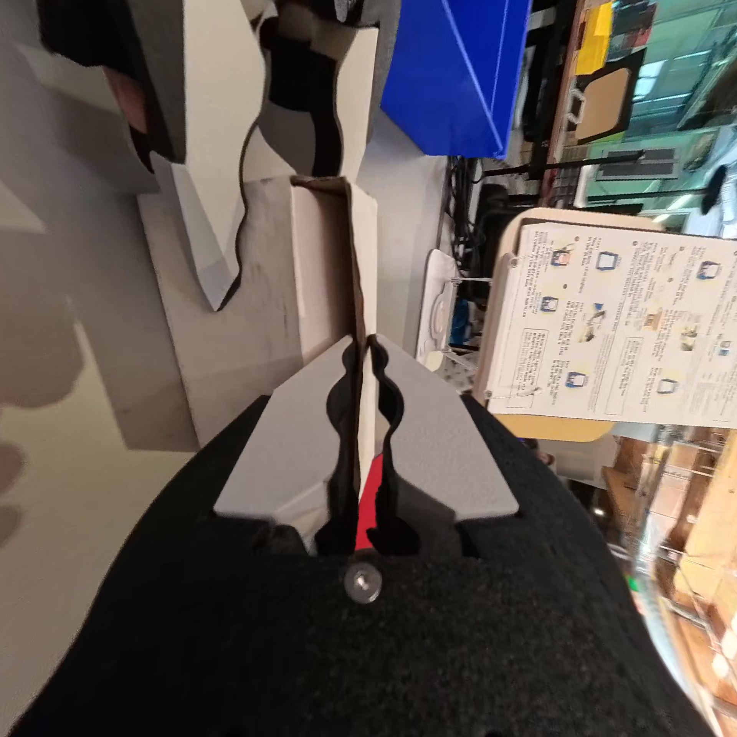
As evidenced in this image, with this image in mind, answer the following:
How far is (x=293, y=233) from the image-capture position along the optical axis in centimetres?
10.9

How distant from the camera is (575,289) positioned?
44.9 cm

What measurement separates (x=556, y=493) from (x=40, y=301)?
0.199m

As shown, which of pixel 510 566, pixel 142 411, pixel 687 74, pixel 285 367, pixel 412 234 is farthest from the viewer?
pixel 687 74

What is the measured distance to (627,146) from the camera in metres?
4.660

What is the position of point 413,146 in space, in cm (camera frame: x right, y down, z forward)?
(5.7, -28.2, 39.3)

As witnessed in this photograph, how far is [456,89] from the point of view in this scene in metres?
0.258

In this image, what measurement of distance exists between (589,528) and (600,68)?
3198mm

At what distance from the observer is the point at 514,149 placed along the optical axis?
11.824 feet

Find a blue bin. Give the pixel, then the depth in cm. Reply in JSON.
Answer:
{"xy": [450, 80], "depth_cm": 24.5}

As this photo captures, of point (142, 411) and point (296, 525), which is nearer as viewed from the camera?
point (296, 525)

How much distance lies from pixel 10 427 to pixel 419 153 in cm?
47.0

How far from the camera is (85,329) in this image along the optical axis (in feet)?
0.476

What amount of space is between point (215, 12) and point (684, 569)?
6.777m

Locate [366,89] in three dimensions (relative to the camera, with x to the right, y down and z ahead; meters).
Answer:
(-0.001, -0.116, 0.129)

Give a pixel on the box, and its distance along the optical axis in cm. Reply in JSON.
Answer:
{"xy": [319, 259], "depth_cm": 12.0}

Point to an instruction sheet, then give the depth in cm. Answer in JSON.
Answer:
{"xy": [618, 319], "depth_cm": 46.0}

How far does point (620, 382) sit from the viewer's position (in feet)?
1.597

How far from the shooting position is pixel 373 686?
4.0 cm

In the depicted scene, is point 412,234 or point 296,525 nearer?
point 296,525
